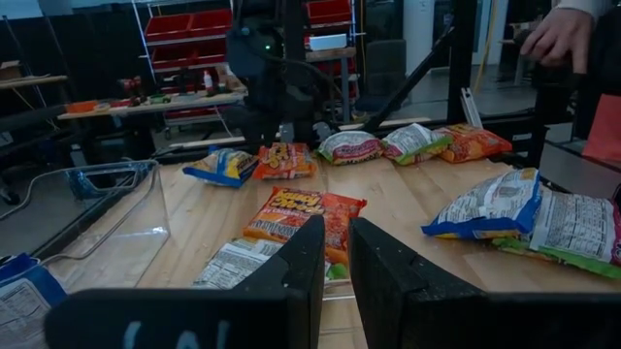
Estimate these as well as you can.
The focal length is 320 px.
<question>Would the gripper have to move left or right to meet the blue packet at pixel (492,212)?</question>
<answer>right</answer>
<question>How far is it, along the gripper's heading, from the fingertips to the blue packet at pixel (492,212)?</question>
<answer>roughly 0.214 m</answer>
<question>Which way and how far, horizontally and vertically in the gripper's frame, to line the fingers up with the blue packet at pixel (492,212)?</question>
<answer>0.187 m to the right / 0.098 m down</answer>
